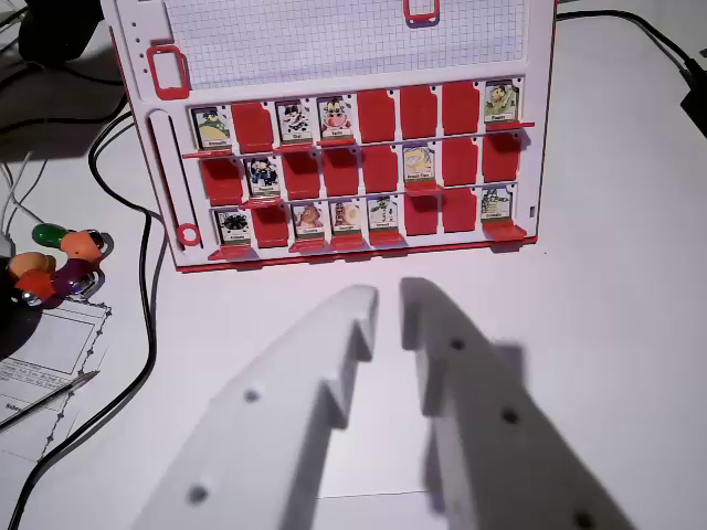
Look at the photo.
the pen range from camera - 0.293 m
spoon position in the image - Not in the image
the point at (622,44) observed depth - 0.426 m
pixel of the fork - Not in frame
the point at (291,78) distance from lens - 0.278 m
